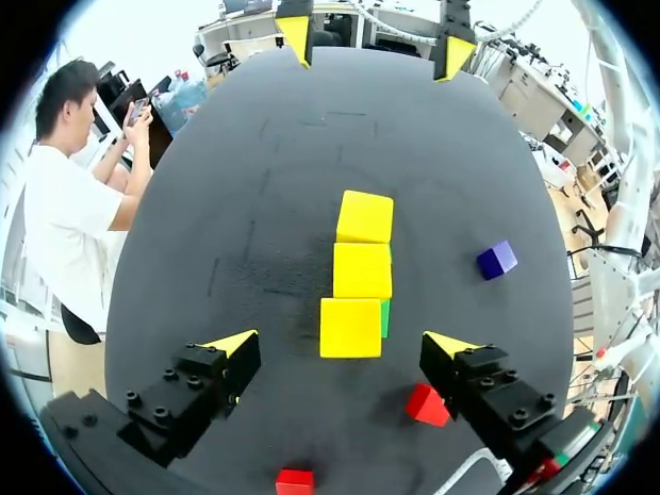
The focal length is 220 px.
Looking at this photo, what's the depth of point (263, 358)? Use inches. 7.1 in
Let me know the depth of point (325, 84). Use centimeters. 33.6 cm
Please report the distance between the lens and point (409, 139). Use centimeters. 27.6 cm
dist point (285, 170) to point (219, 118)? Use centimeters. 19.9 cm
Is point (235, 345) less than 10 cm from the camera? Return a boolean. True
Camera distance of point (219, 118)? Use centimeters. 30.8 cm
